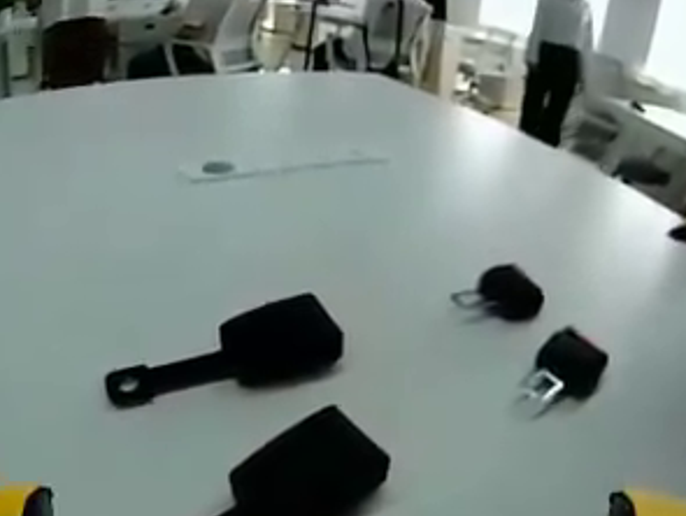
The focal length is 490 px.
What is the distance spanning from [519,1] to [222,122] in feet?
16.139

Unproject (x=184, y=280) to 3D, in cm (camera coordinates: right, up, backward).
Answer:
(-13.4, -1.9, -40.4)

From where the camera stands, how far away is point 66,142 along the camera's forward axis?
25.33 inches

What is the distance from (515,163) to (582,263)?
32.1 centimetres

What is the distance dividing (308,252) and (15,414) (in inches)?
11.72

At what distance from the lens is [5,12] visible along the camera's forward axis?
88.40 inches

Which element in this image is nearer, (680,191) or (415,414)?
(415,414)

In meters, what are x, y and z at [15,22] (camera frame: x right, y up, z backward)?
(-1.917, 1.398, -2.189)

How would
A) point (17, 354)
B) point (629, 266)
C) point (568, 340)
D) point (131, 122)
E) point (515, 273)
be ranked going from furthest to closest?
point (131, 122), point (629, 266), point (515, 273), point (568, 340), point (17, 354)

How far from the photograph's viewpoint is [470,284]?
45.9 centimetres

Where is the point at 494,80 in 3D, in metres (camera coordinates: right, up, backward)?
(1.330, 1.549, -3.979)

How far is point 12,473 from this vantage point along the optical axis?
22.1cm

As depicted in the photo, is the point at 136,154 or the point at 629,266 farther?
the point at 136,154

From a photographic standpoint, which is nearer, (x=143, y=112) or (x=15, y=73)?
(x=143, y=112)

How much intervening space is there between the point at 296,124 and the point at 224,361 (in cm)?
58.0

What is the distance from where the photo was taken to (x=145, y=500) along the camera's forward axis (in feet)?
0.755

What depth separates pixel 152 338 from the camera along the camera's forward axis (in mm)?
340

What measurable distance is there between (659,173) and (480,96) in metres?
2.224

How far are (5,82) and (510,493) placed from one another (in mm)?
3308

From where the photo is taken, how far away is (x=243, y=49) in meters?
2.583

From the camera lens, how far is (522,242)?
552 millimetres

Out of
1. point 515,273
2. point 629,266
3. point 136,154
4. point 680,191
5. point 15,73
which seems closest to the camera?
point 515,273

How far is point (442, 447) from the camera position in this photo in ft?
0.961
